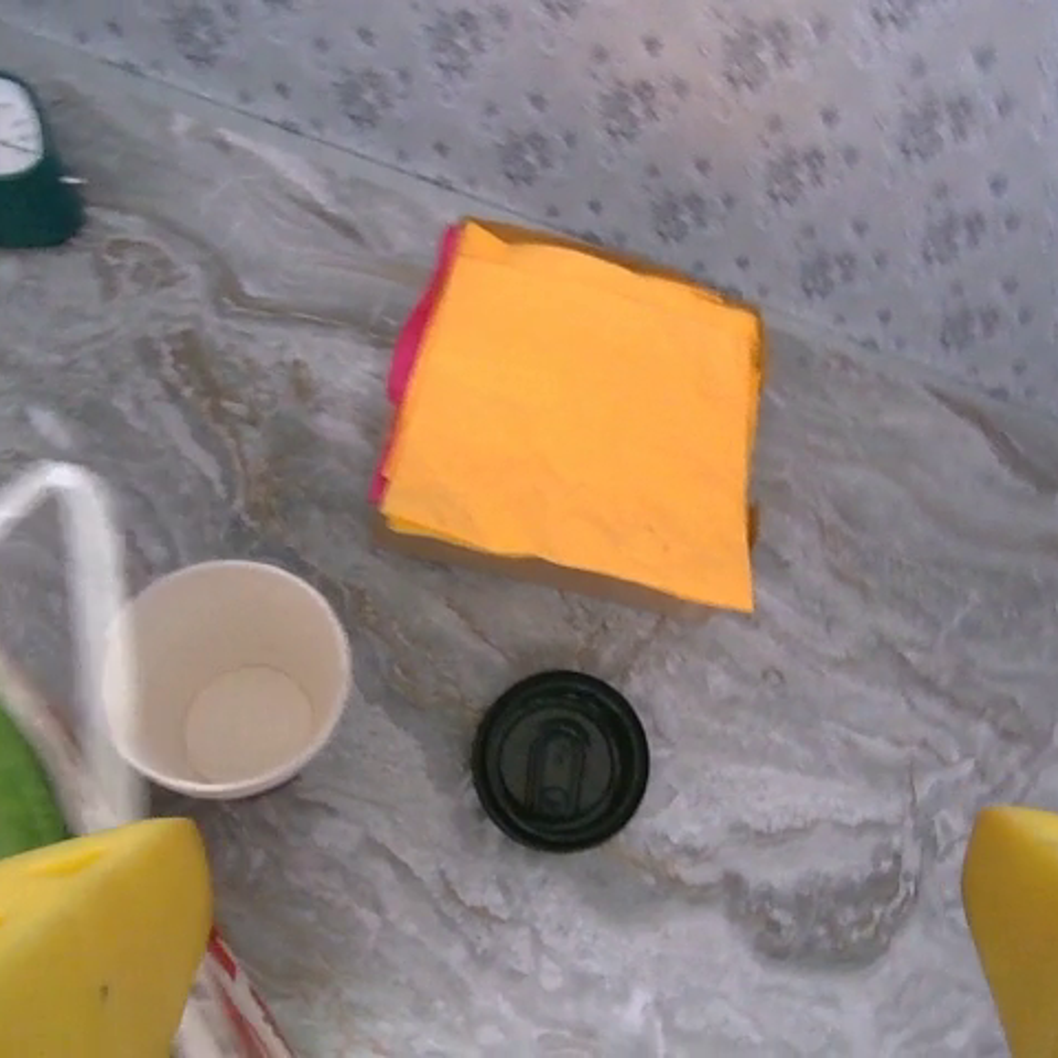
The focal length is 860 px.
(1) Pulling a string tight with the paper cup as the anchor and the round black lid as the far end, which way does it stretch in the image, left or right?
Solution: Right
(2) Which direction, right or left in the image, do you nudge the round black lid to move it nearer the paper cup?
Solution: Left
